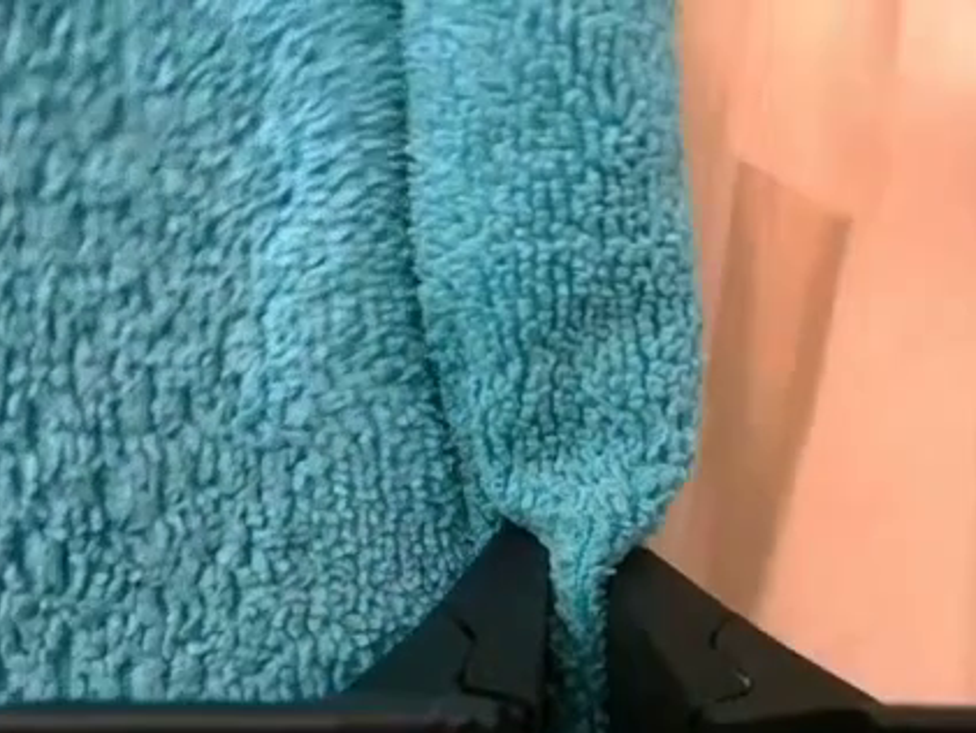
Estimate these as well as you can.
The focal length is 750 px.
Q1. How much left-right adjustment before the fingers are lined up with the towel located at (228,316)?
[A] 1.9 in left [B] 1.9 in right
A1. A

